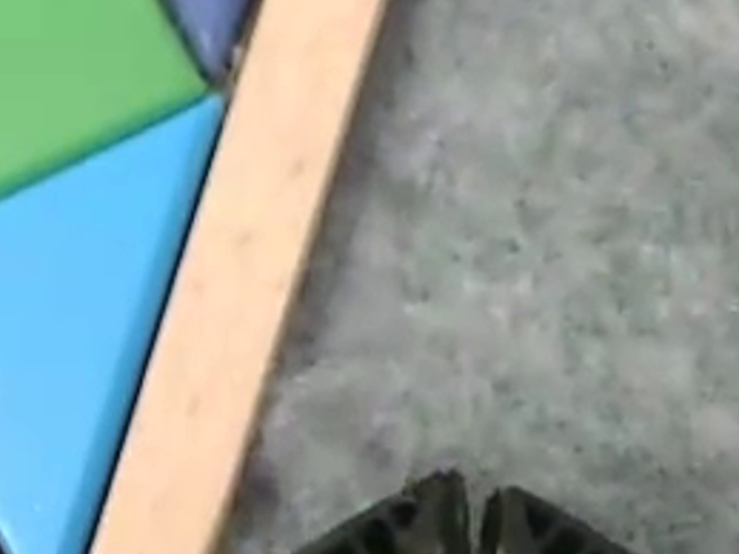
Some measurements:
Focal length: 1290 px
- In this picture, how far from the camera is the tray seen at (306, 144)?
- Approximately 4.8 inches.
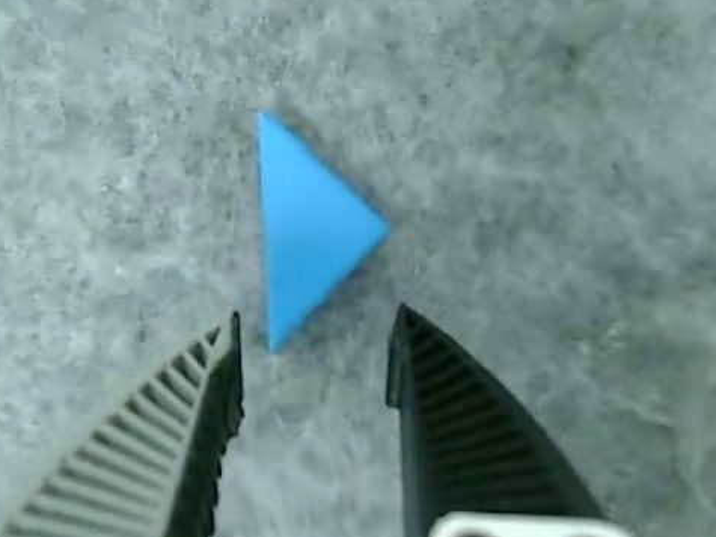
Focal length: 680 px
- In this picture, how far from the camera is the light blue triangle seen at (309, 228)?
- Approximately 5.1 inches.
